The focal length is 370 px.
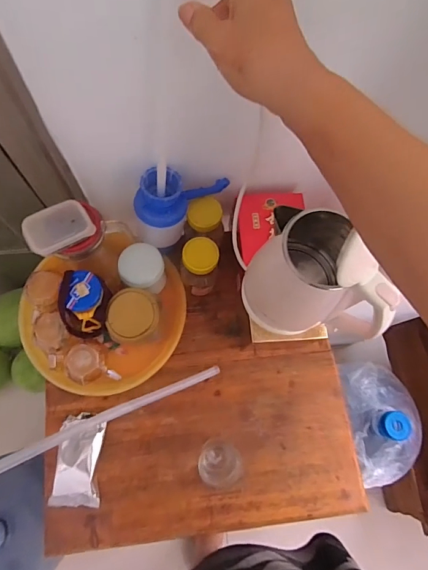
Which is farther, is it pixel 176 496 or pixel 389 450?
pixel 389 450

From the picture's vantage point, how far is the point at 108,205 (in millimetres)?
704

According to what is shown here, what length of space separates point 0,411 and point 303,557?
35.38 inches

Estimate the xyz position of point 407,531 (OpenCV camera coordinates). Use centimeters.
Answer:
(48.7, 62.1, 100.0)

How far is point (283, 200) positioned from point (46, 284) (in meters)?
0.475

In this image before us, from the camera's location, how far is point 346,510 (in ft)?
2.249

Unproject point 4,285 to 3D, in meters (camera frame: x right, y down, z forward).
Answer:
(-0.634, 0.002, 1.109)

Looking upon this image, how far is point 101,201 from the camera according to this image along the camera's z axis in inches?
27.41

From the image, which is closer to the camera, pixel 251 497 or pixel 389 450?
pixel 251 497

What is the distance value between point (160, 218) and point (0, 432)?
884 millimetres

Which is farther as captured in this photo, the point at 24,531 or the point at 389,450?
the point at 389,450

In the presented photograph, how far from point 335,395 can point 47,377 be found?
21.30 inches

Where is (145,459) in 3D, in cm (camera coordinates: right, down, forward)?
(-12.5, 31.6, 69.0)

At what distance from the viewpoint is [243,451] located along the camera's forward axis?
718 mm

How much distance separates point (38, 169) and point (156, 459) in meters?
0.540

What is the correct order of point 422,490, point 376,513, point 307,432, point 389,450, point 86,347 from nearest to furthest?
1. point 86,347
2. point 307,432
3. point 389,450
4. point 422,490
5. point 376,513

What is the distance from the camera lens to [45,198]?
0.660 metres

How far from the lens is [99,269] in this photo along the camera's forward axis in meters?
0.696

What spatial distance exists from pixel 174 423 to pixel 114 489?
14.7cm

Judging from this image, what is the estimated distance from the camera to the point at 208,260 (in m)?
0.650

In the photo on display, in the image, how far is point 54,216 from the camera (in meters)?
0.541

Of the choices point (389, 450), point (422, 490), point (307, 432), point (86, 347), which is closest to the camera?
point (86, 347)

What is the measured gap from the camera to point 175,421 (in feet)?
2.341
